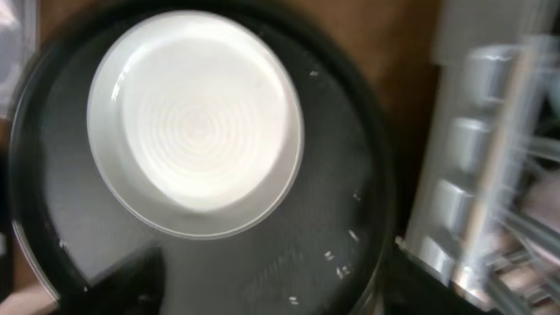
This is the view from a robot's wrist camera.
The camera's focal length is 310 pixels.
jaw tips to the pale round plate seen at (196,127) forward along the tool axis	18.3cm
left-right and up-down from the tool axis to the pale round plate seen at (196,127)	left by 6.5cm, then down by 2.9cm
